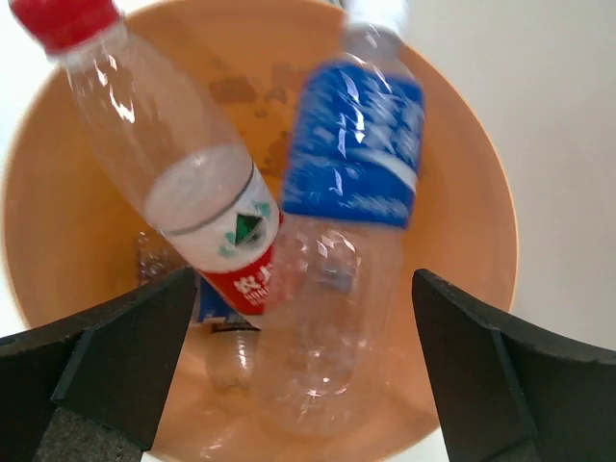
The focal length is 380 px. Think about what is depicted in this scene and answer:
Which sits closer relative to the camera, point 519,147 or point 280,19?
point 280,19

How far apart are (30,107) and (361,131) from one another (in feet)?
0.445

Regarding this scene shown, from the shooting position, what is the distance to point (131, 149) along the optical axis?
0.157 metres

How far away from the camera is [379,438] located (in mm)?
158

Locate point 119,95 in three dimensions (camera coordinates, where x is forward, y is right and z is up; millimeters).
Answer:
(148, -78, 52)

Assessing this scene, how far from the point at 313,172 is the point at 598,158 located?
0.261 m

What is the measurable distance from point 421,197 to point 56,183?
208 millimetres

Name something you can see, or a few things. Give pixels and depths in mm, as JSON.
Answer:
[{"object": "blue label", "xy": [351, 145], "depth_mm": 156}, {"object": "bin", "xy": [463, 220], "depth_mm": 221}]

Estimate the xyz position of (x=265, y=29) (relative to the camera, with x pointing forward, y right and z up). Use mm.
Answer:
(214, -29, 113)

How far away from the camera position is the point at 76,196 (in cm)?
18.8

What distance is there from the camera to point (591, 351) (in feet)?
0.229

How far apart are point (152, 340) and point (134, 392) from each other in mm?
16

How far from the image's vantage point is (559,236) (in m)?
0.330

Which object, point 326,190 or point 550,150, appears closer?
point 326,190

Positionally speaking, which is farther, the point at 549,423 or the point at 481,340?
the point at 481,340

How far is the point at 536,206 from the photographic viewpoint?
1.127ft

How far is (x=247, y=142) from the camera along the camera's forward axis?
1.021 feet

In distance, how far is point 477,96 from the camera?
378 millimetres
